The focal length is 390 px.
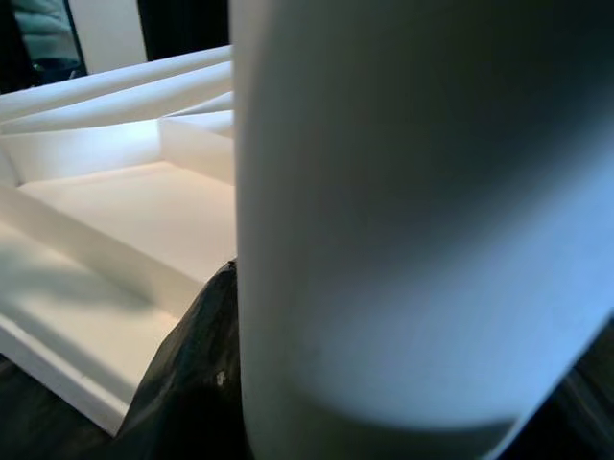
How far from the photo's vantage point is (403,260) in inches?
2.09

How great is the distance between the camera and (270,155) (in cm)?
5.7

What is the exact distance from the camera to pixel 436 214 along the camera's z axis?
0.165 ft

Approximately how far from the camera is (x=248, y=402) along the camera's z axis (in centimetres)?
6.2

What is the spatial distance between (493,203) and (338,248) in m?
0.021

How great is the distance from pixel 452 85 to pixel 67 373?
16.1 centimetres

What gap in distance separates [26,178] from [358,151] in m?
0.287

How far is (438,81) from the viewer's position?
4.5 centimetres

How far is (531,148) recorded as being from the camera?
4.7 centimetres

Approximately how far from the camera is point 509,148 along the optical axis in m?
0.047

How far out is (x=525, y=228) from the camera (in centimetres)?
5.1

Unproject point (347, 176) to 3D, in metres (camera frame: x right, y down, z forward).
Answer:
(0.005, -0.006, 0.051)

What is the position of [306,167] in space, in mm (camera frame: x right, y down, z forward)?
(0, -8, 53)

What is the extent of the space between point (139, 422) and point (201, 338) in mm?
14

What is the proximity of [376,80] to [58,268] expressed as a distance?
0.669ft

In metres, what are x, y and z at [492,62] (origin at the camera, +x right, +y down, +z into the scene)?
(0.021, -0.018, 0.044)

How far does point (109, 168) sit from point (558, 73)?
29.8 centimetres

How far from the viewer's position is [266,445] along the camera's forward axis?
0.203 feet
